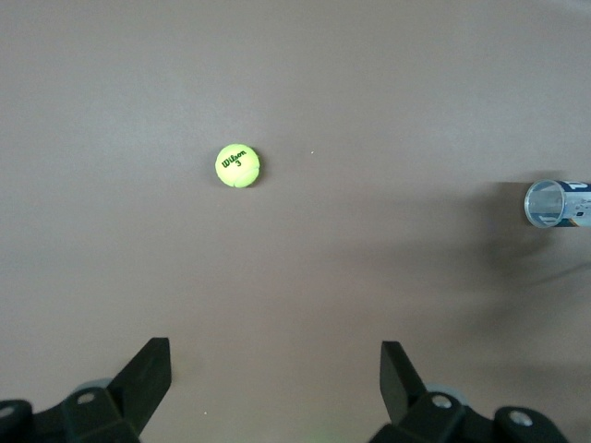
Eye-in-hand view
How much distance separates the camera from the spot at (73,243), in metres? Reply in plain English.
From where the picture was taken, the spot at (73,243) is about 0.627 metres away.
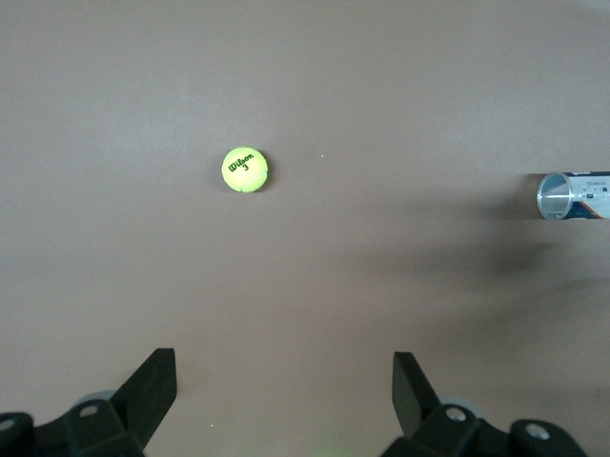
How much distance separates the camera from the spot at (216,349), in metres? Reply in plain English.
From where the picture was taken, the spot at (216,349) is about 0.657 metres away.
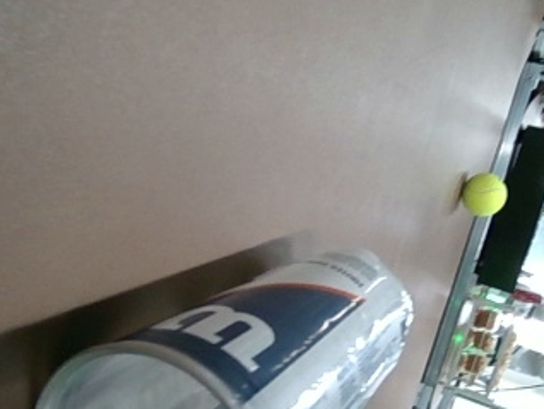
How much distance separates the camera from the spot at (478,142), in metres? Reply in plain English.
From where the picture was taken, the spot at (478,142) is about 1.065 metres away.
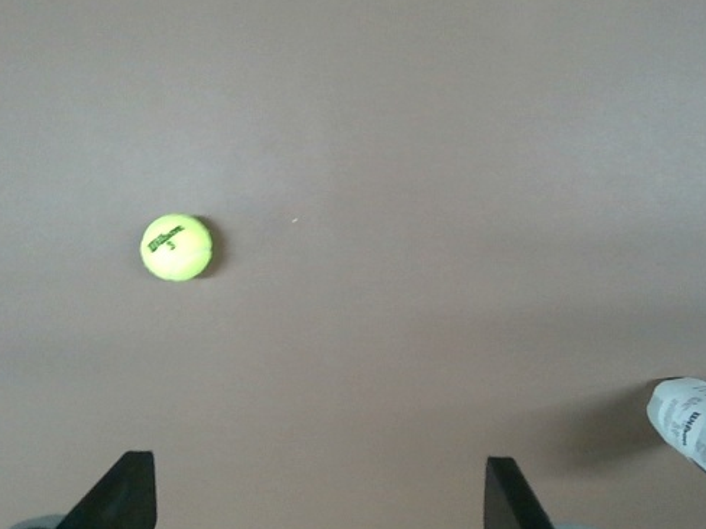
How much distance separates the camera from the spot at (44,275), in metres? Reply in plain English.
From where the picture was taken, the spot at (44,275) is about 0.627 metres away.
